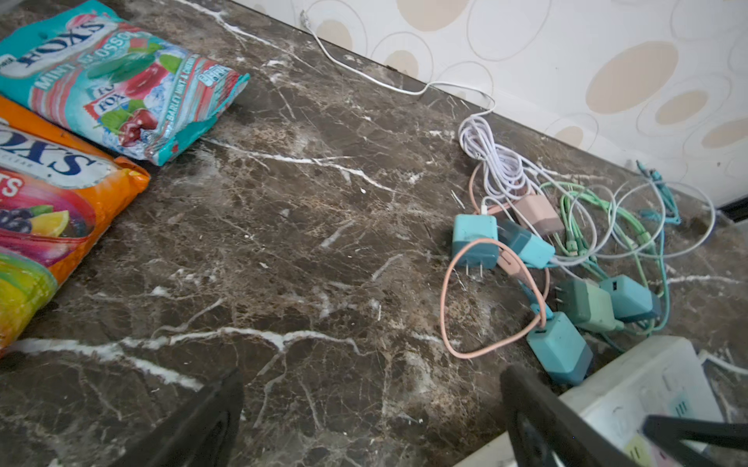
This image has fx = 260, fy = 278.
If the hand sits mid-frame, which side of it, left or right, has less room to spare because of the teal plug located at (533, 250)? right
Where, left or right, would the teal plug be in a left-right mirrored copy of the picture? left
